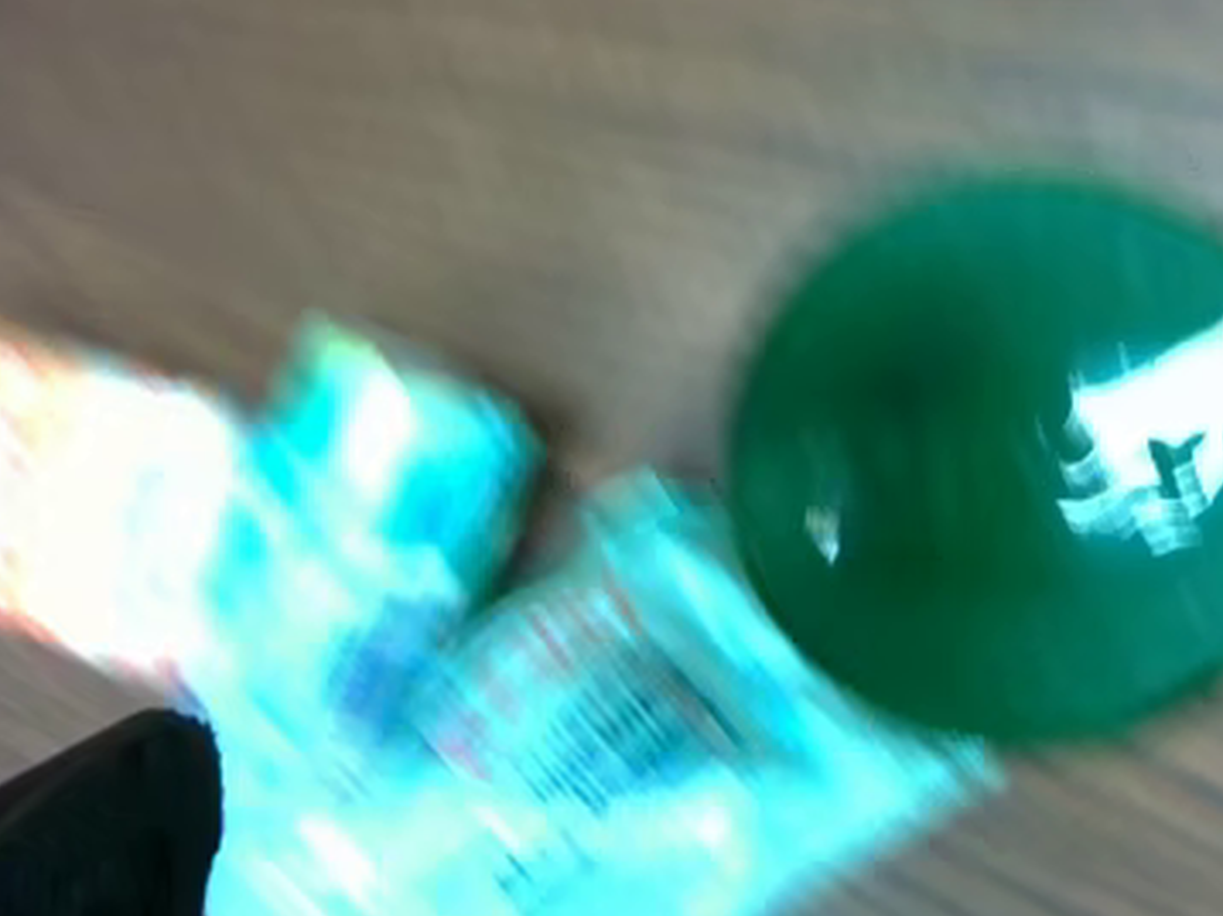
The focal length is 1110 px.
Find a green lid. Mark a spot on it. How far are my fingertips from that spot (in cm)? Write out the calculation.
Where the fingertips would meet: at (752, 785), depth ≈ 9.5 cm
Green lid: at (1026, 456), depth ≈ 11.7 cm
Ahead = object depth − fingertip depth = 11.7 − 9.5 = 2.2 cm
Right of the fingertips ≈ 2.9 cm
Down from the fingertips ≈ -2.7 cm
Straight-line distance = √(ahead² + right² + down²) = √(2.2² + 2.9² + (-2.7)²) = 4.5 cm
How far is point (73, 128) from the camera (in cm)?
23.4
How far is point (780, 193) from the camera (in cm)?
21.0
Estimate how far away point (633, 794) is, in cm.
17.8
